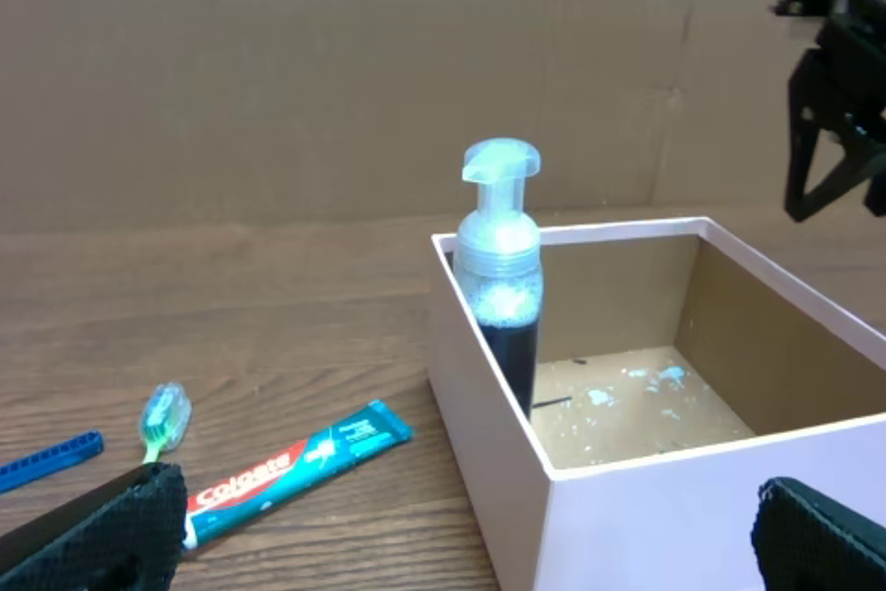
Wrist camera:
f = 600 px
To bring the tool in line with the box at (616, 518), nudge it right.
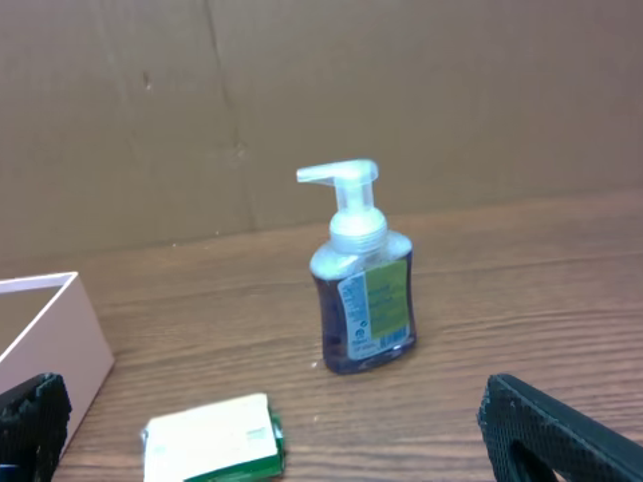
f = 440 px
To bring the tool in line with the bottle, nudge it right.
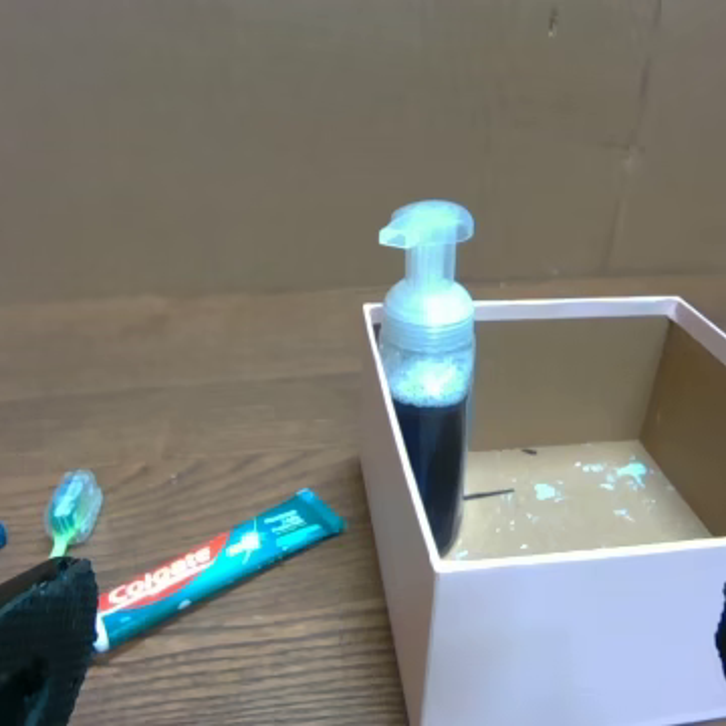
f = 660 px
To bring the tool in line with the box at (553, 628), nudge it right.
